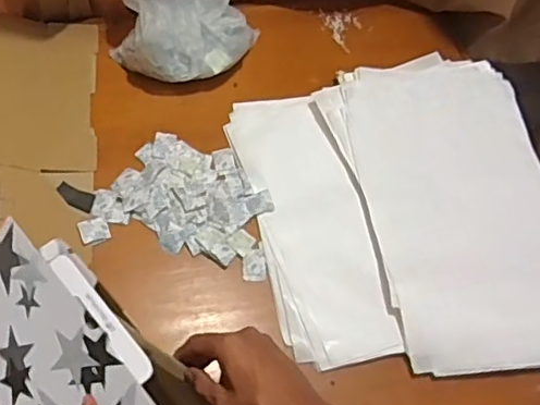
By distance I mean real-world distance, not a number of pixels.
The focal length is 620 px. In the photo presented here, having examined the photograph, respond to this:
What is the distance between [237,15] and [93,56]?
228mm

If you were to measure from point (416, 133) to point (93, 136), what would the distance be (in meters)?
0.454

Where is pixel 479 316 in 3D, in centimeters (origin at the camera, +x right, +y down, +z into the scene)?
(23.7, 12.9, 83.3)

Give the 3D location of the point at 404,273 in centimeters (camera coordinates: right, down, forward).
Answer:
(15.3, 8.1, 81.8)

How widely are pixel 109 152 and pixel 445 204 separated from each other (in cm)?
45.1

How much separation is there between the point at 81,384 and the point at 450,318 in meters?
0.461

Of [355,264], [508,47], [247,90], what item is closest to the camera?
[355,264]

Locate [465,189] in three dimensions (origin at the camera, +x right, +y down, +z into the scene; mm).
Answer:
(247, -23, 901)

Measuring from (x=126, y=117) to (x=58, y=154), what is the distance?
0.380ft

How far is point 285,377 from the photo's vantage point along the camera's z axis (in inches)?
21.93

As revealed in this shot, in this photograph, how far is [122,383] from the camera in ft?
1.715

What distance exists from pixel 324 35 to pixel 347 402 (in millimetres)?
546

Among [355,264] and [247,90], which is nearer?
[355,264]

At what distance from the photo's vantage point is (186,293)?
2.546 ft

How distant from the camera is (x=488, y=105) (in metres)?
0.957

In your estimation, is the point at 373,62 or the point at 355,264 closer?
the point at 355,264

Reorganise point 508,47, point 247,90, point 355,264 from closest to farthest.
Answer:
point 355,264 → point 247,90 → point 508,47

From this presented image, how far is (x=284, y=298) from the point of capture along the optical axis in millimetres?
795

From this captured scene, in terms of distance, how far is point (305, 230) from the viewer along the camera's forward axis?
83.6 cm

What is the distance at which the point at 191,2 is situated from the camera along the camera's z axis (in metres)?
0.876

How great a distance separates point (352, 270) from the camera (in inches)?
32.39

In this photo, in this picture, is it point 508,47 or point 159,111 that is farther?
point 508,47

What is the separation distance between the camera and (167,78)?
2.864ft
